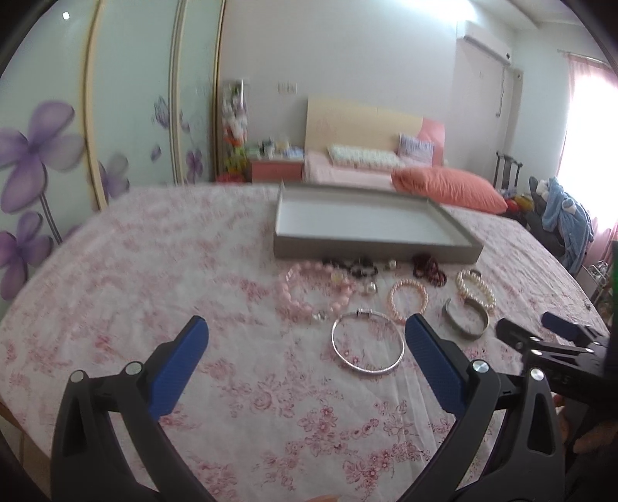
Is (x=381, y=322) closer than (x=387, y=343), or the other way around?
(x=387, y=343)

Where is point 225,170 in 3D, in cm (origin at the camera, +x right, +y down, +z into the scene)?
(-79.0, -77.5, 207.9)

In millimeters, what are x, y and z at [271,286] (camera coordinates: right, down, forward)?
(-39, 37, 254)

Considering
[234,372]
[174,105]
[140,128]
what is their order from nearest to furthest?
[234,372]
[140,128]
[174,105]

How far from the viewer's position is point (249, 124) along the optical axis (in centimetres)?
200.6

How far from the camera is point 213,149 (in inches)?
79.98

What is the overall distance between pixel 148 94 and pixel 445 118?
2.709 metres

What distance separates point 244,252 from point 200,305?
3.97 inches

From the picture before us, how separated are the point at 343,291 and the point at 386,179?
1.663 m

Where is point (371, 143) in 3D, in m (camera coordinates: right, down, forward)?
(0.618, -1.066, 2.095)

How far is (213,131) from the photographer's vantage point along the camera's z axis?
6.301 ft

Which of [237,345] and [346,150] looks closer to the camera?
[237,345]

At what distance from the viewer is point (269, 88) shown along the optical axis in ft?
5.971

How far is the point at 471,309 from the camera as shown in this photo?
23.9 centimetres

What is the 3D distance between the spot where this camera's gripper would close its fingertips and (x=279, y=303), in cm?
10.9

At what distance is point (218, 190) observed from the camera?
478 millimetres

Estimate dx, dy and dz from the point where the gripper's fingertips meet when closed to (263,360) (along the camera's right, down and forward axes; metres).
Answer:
(-0.036, 0.054, 0.048)

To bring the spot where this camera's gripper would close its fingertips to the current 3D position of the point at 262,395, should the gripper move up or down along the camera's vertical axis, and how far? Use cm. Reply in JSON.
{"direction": "down", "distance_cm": 7.3}

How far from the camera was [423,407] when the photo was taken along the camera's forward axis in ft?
0.474

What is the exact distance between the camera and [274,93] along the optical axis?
6.088 feet

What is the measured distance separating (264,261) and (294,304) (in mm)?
85

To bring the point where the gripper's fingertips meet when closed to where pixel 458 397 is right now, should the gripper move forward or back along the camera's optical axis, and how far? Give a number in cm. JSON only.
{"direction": "back", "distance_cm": 7.5}

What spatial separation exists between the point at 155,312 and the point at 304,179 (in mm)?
1733

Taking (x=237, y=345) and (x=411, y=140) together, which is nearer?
(x=237, y=345)

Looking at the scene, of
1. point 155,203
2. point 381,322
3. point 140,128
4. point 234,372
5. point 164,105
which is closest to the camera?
point 234,372

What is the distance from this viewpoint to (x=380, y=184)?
1.580m

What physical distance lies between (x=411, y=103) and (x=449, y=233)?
227.9 centimetres
